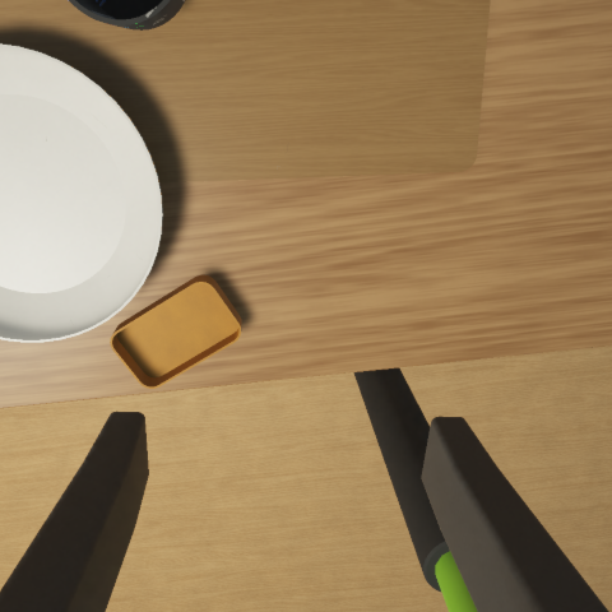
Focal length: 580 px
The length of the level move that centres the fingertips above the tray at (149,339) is 17 centimeters.
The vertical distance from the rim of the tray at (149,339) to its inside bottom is 2 centimeters.
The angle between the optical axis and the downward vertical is 21 degrees.
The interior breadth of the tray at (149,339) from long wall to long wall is 7 centimeters.
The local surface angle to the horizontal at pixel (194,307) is 0 degrees.
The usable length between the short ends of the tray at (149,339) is 12 centimeters.
